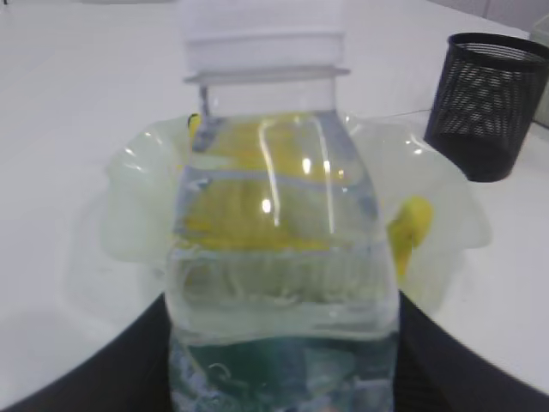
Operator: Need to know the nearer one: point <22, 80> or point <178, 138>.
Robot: point <178, 138>
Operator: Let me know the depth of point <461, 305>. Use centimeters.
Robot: 24.6
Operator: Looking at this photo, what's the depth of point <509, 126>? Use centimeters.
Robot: 33.9
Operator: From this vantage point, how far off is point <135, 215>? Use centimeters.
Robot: 23.9
